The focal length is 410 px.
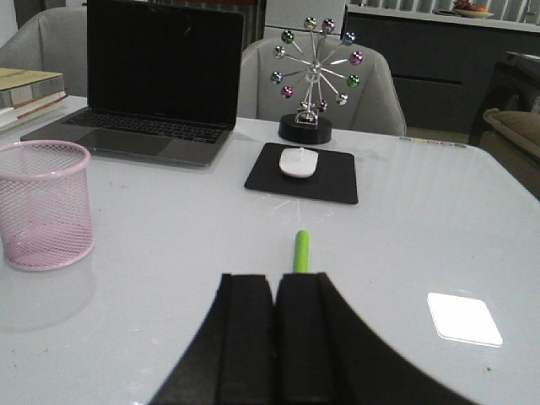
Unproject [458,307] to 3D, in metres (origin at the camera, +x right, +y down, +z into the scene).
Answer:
(0.184, 0.110, 0.403)

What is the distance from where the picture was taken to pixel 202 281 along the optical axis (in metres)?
0.401

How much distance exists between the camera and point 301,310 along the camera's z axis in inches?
3.94

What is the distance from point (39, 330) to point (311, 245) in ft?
0.904

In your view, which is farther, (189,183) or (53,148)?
(189,183)

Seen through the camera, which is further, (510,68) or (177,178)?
(510,68)

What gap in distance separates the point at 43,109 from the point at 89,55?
0.441ft

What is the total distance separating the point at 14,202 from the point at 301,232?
28.0 centimetres

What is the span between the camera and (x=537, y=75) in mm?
1700

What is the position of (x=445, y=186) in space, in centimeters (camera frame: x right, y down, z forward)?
(28.3, -1.0, 66.7)

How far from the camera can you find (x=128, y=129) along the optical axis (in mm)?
738

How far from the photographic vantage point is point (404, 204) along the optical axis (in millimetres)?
593

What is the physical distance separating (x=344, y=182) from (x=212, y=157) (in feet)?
0.694

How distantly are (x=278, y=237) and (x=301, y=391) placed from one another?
1.333 feet

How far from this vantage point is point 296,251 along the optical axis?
44.6cm

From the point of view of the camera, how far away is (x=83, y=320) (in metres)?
0.343

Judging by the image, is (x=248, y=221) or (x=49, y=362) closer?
(x=49, y=362)

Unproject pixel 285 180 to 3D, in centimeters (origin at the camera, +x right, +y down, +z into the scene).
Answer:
(2.7, -1.9, 62.6)

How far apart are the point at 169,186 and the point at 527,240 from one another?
47.4 cm

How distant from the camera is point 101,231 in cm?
46.1

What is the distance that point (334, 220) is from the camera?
53.3 cm

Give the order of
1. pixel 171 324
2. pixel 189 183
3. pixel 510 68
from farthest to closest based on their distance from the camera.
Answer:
pixel 510 68
pixel 189 183
pixel 171 324

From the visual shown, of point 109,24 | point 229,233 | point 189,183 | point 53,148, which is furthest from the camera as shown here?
point 109,24
